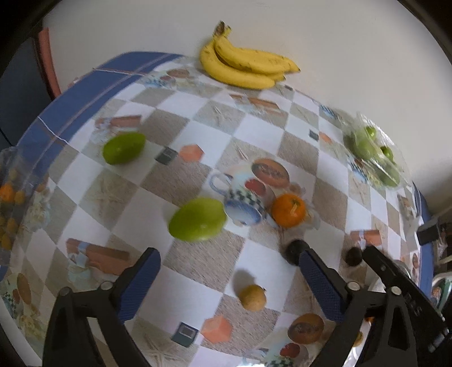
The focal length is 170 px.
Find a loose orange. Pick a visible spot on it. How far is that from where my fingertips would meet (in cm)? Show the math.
Where the fingertips would meet: pixel (228, 244), depth ≈ 13.1 cm
Loose orange: pixel (288, 209), depth ≈ 16.8 cm
Ahead = object depth − fingertip depth = 16.8 − 13.1 = 3.7 cm
Right of the fingertips ≈ 6.0 cm
Down from the fingertips ≈ -2.4 cm
Straight-line distance = √(ahead² + right² + down²) = √(3.7² + 6.0² + (-2.4)²) = 7.4 cm
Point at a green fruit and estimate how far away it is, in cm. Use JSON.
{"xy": [197, 218], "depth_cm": 14.4}
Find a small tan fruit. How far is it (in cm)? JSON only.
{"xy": [252, 294], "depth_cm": 13.7}
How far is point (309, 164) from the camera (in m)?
0.238
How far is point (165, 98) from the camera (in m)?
0.249
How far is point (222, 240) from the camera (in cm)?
17.5
